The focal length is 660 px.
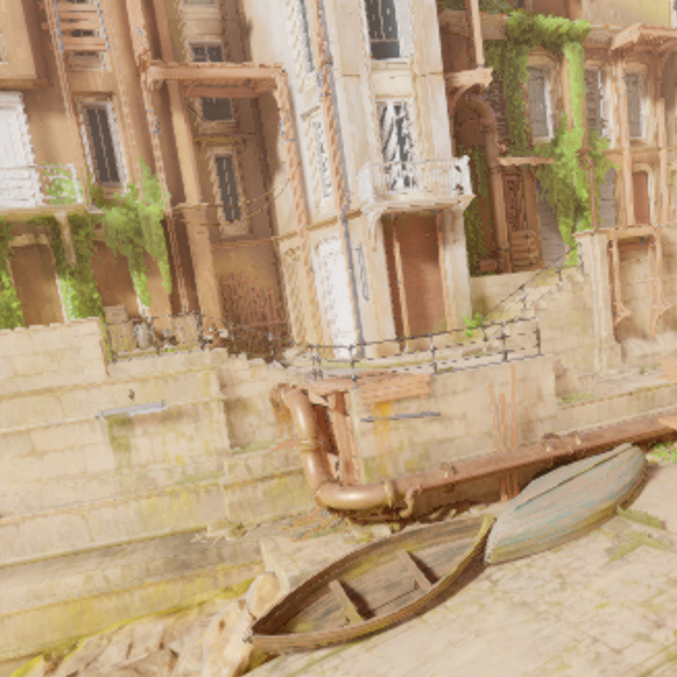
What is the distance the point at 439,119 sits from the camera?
2158cm

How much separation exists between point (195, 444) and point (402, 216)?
9.69 m

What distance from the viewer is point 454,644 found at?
11051 mm

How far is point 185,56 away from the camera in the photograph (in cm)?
2510

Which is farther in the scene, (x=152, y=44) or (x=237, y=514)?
(x=152, y=44)

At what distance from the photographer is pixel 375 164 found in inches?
779

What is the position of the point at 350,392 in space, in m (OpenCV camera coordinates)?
(0.33, 1.29, 14.92)

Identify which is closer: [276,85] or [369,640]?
[369,640]

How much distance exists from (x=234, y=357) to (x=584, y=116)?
57.4 ft

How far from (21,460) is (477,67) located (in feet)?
62.5

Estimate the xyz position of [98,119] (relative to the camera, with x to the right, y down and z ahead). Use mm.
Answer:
(-7554, -6815, 22988)

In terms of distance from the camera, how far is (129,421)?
674 inches

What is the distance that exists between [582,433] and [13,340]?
14205 mm

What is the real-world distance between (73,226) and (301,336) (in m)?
8.32

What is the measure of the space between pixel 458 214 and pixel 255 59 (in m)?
9.83

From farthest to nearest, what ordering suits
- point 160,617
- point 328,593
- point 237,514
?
point 237,514 → point 160,617 → point 328,593

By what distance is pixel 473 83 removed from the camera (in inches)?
869

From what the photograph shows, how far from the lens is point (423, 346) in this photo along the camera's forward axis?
21601 millimetres

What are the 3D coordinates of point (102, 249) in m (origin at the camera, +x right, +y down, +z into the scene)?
(-7.45, -2.67, 22.49)

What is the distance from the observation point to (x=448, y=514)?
15.0 meters

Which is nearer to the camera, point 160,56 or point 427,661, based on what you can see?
point 427,661

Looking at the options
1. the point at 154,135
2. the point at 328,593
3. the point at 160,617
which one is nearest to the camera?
the point at 328,593

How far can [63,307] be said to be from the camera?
21915 mm
